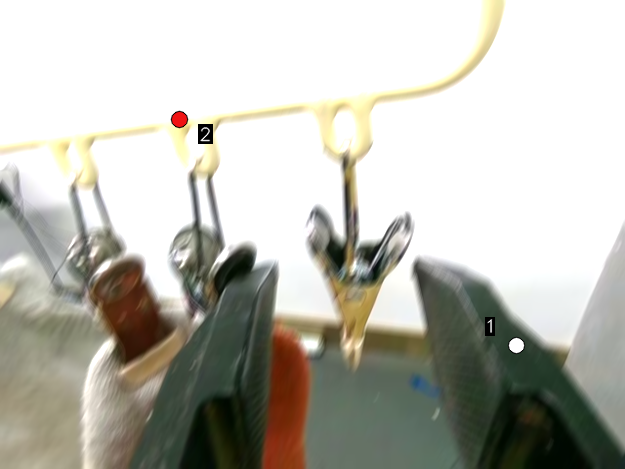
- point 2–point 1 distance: 133mm
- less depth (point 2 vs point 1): point 1
